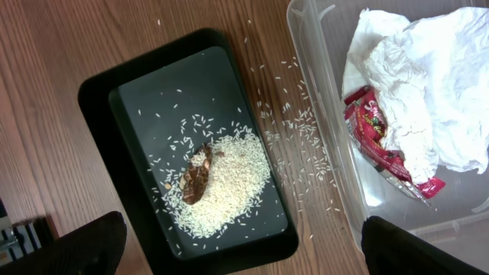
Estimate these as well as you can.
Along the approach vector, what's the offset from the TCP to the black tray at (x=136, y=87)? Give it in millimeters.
About 233 millimeters along the axis.
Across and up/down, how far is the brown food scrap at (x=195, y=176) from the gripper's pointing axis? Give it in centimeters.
Shift 5.9 centimeters to the left and 9.8 centimeters down.
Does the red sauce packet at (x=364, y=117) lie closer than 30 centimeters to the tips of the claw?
yes
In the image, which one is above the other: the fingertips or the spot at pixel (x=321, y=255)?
The fingertips appear above the spot at pixel (x=321, y=255) in the image.
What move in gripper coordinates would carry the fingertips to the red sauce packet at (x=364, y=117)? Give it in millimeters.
In the end effector's frame, the offset from the fingertips to the red sauce packet at (x=364, y=117) is 125 millimeters to the right, 23 millimeters down and 175 millimeters forward.
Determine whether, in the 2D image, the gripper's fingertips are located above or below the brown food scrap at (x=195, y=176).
In the 2D image, the gripper's fingertips are below the brown food scrap at (x=195, y=176).
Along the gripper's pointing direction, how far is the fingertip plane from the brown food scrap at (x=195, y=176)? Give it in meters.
Around 0.173 meters to go.
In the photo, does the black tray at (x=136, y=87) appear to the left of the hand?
yes
